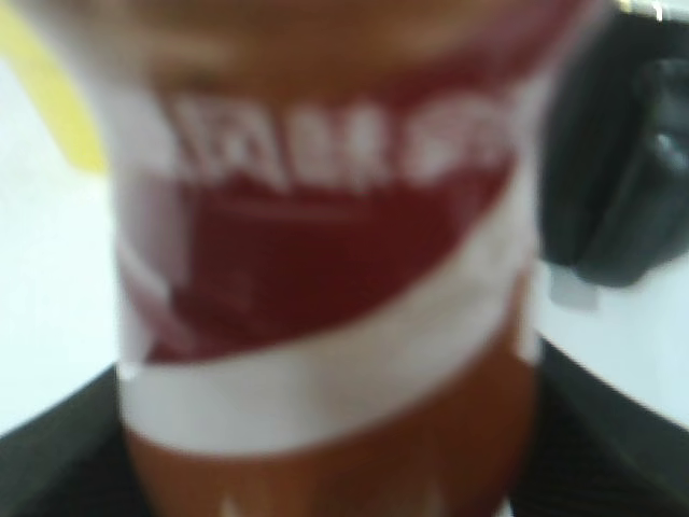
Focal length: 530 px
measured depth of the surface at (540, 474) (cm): 9.3
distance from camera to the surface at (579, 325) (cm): 13.5
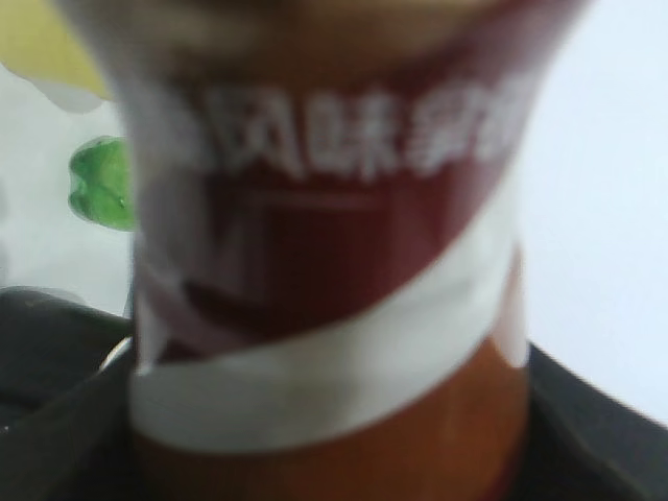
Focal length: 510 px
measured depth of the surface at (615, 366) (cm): 50.2
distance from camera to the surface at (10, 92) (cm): 34.1
